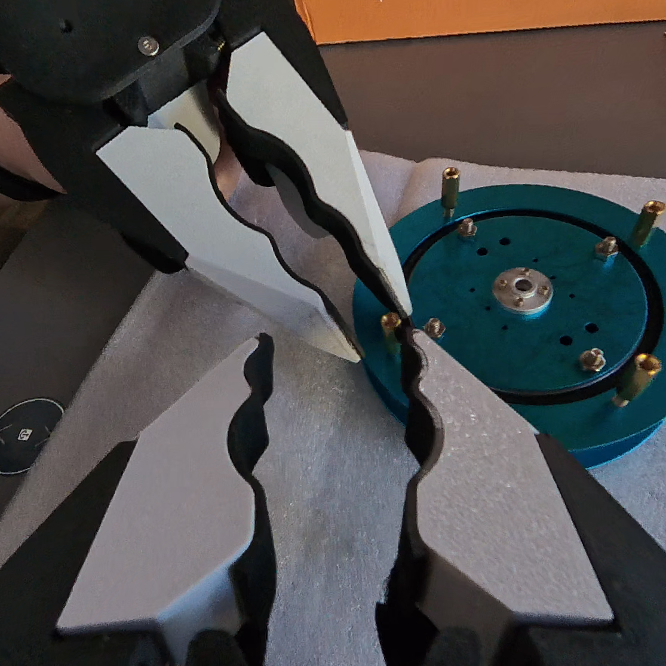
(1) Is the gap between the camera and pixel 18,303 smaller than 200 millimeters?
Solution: Nope
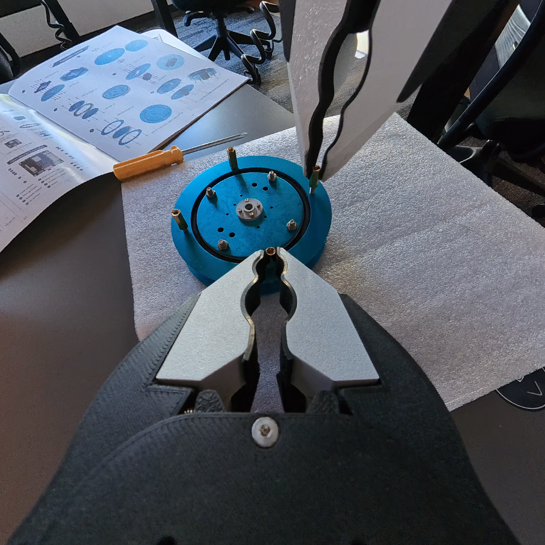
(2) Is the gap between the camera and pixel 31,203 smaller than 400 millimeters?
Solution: Yep
